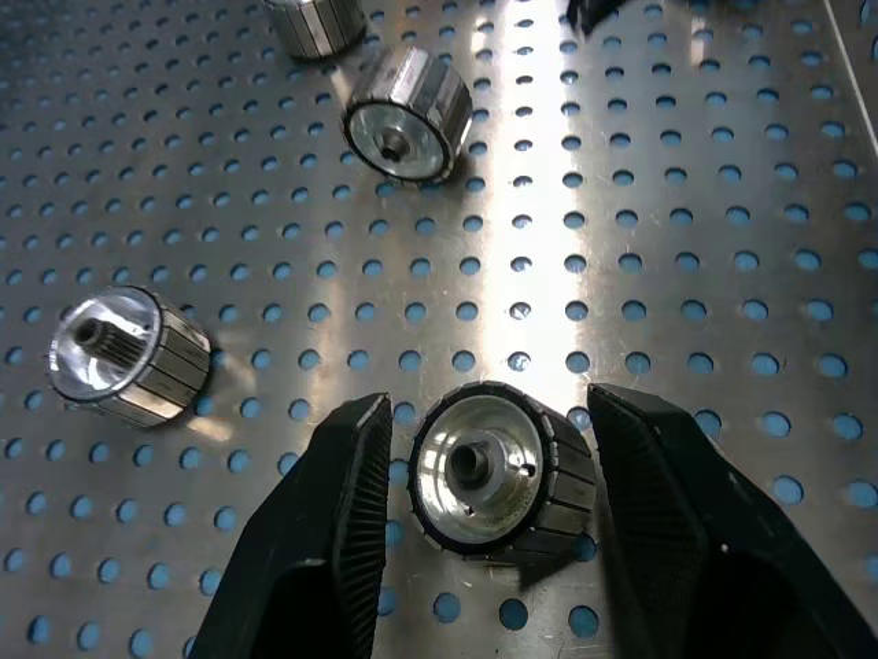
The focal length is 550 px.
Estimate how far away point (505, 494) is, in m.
0.102
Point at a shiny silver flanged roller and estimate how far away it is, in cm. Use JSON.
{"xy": [501, 467], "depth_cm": 10.3}
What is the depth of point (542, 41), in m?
0.199
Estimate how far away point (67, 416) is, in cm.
17.3
